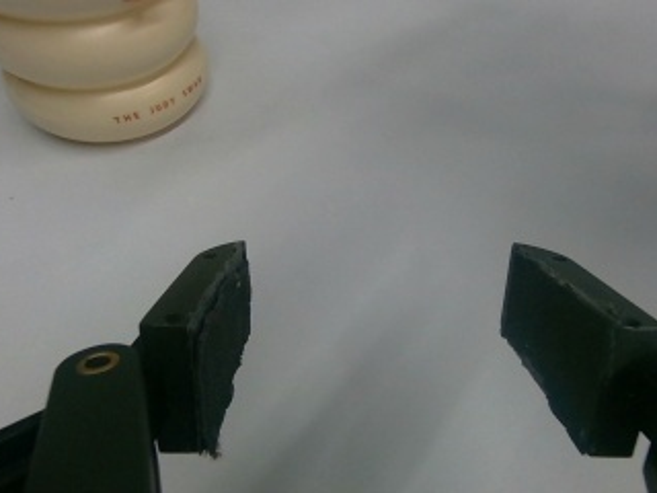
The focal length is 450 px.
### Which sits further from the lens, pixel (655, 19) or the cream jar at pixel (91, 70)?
pixel (655, 19)

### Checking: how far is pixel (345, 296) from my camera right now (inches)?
~7.9 in

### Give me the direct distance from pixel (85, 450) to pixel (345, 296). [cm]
~15.2 cm

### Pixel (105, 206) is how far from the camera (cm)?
~22.0 cm

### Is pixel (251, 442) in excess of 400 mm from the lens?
no

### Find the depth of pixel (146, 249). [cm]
~20.8 cm

